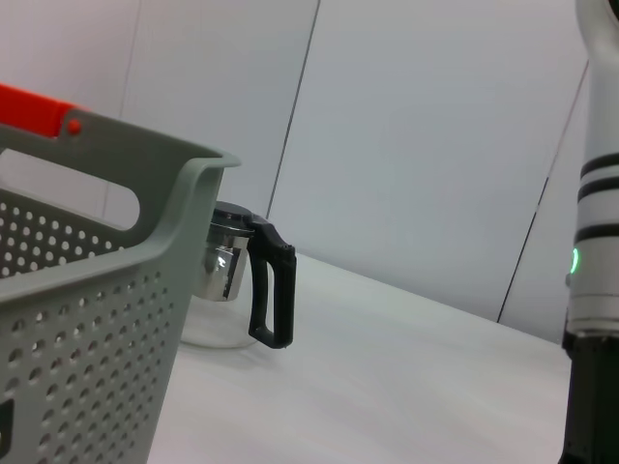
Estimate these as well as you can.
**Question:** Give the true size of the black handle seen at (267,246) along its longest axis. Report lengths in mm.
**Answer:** 107 millimetres.

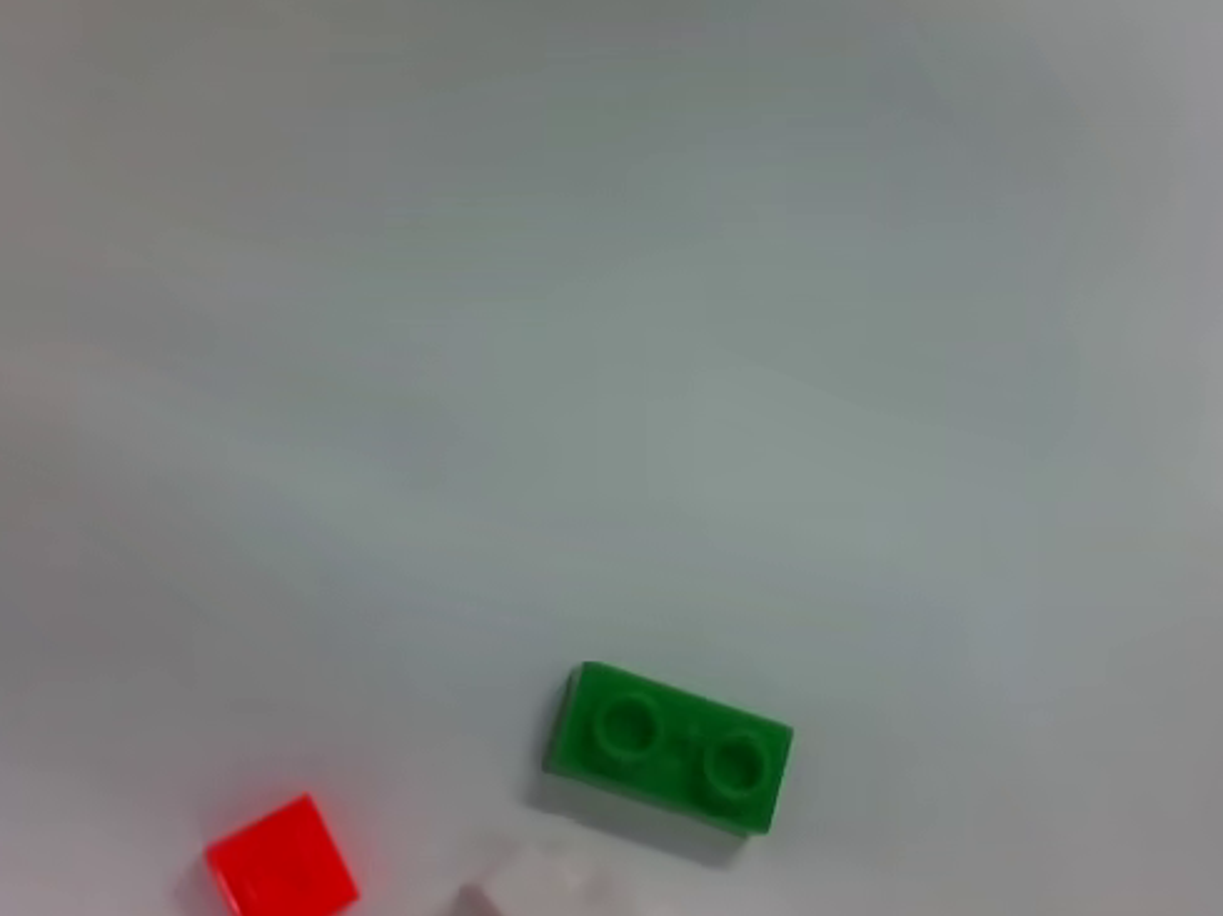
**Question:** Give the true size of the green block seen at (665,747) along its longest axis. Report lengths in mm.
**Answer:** 32 millimetres.

